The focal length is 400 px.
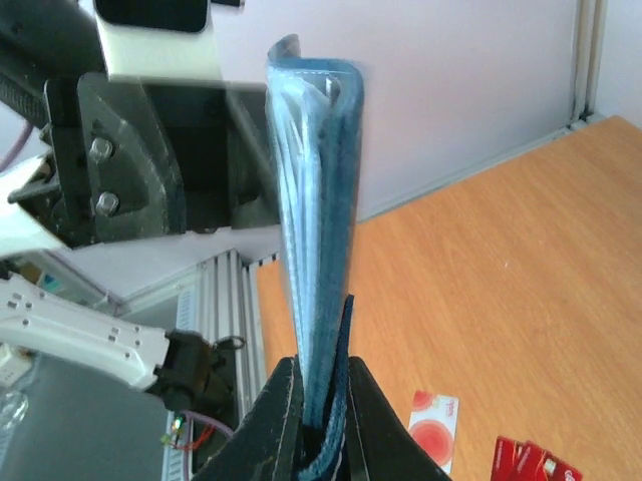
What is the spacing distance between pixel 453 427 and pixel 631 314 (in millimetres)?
251

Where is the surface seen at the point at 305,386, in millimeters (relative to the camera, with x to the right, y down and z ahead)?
(-2, 28, 73)

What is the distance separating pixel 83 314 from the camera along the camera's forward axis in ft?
1.461

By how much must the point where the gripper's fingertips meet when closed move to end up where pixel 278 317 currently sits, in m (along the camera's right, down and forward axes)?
(-0.067, 0.100, 0.569)

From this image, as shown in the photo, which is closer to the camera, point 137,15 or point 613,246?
point 137,15

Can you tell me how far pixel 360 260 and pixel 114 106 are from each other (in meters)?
0.573

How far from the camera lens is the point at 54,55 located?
7.84 inches

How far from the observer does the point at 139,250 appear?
775mm

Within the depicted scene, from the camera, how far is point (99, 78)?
139mm

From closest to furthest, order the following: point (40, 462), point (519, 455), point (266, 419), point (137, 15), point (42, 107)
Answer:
point (266, 419), point (137, 15), point (42, 107), point (519, 455), point (40, 462)

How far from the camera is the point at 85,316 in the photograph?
44.7 cm

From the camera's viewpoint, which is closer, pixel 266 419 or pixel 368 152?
pixel 266 419

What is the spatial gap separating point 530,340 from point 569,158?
1.125 ft

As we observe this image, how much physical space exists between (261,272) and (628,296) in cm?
56.1

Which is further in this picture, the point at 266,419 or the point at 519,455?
the point at 519,455

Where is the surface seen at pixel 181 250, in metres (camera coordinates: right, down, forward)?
(-0.277, 0.025, 0.796)

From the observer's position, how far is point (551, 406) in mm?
435

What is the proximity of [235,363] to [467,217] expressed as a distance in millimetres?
445

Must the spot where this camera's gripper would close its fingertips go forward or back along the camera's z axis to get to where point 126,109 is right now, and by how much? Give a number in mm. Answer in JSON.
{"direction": "forward", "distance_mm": 33}

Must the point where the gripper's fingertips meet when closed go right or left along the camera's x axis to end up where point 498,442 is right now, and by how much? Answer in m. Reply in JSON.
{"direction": "right", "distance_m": 0.198}

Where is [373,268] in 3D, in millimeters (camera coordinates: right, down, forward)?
(92, 51, 657)

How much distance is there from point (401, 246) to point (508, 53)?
0.364 meters

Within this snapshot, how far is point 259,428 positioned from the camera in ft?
0.199

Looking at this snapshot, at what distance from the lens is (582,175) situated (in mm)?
619

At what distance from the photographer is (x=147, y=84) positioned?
0.505 feet

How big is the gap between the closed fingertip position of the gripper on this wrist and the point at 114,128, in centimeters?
10.1

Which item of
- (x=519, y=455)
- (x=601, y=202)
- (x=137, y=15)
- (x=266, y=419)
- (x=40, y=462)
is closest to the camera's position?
(x=266, y=419)
